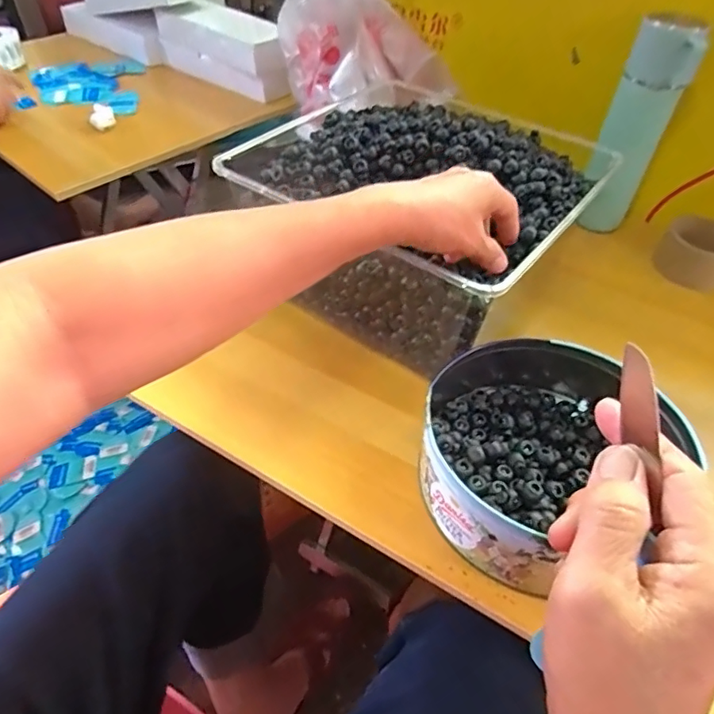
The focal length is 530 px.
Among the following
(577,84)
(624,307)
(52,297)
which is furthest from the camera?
(577,84)

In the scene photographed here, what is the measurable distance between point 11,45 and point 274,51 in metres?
0.497

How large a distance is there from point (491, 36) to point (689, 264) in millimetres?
385

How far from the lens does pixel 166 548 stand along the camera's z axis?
0.460 meters

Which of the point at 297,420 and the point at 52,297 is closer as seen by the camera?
the point at 52,297

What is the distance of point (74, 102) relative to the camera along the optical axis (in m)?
0.890

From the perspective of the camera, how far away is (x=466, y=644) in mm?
369

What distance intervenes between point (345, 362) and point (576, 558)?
0.341 metres

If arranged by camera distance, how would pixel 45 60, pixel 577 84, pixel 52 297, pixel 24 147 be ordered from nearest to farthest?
1. pixel 52 297
2. pixel 577 84
3. pixel 24 147
4. pixel 45 60

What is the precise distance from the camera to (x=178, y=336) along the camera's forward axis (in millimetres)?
279

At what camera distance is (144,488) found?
48.0 cm

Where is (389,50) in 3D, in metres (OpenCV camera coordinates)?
(0.043, -0.401, 0.694)

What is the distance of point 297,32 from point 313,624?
2.826ft

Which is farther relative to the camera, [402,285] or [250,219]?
[402,285]

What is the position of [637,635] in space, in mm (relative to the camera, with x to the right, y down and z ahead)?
(95, 94, 179)

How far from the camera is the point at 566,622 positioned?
0.193m

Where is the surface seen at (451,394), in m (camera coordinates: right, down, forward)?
(0.086, 0.034, 0.478)

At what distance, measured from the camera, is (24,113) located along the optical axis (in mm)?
868

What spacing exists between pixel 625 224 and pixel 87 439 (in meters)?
0.892

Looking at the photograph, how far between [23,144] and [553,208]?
80.8 cm

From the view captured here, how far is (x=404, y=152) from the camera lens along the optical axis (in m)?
0.522

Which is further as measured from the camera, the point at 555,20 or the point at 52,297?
the point at 555,20

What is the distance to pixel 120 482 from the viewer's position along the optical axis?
0.487 metres
